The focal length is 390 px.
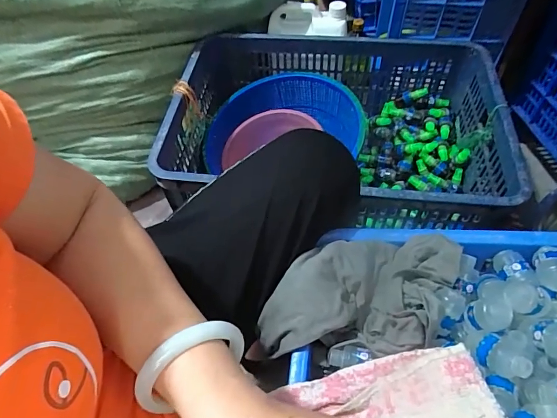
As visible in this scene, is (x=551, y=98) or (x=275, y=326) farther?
(x=551, y=98)

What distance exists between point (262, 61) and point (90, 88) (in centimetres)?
37.4

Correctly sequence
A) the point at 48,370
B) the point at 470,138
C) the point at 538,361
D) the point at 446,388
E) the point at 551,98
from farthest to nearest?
1. the point at 551,98
2. the point at 470,138
3. the point at 538,361
4. the point at 446,388
5. the point at 48,370

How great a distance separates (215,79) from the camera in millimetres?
907

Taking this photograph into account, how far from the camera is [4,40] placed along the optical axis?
74.5cm

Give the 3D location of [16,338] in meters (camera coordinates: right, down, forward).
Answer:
(-0.120, 0.059, 0.179)

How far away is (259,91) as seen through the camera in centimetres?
94.3

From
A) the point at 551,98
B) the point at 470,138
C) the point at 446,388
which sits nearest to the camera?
the point at 446,388

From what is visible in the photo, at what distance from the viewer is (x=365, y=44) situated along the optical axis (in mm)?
826

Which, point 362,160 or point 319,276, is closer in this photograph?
point 319,276

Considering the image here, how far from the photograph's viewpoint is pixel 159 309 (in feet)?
0.836

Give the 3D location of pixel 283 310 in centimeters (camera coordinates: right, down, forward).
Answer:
(0.6, 10.5, 40.2)

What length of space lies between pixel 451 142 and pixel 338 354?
1.977ft

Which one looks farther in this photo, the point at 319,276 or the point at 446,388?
the point at 319,276

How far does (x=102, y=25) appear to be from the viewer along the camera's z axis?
738 millimetres

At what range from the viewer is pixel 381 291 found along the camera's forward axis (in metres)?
0.405

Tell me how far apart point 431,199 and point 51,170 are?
1.634 feet

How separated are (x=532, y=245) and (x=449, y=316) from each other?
0.428ft

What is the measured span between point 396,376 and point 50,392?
0.873ft

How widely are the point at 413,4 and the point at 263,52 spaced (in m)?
0.343

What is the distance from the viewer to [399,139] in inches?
34.74

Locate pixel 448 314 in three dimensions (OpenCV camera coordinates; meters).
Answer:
(0.167, 0.104, 0.380)

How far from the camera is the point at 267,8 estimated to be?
0.856 m
